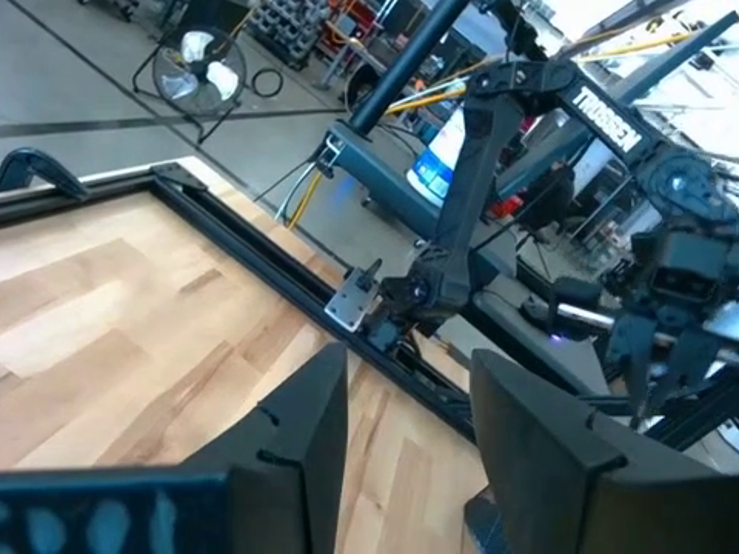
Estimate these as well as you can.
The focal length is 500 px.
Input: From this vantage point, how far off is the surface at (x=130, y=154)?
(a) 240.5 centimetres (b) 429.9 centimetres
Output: a
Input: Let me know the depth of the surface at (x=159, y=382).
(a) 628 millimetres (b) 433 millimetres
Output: b
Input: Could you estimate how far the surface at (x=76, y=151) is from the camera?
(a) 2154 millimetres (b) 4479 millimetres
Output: a
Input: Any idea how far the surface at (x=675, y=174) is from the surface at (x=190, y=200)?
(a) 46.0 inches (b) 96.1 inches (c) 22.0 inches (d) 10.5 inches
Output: c
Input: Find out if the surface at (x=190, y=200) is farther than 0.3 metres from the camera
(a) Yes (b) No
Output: a
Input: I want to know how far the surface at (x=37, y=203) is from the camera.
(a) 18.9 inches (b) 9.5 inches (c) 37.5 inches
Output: a
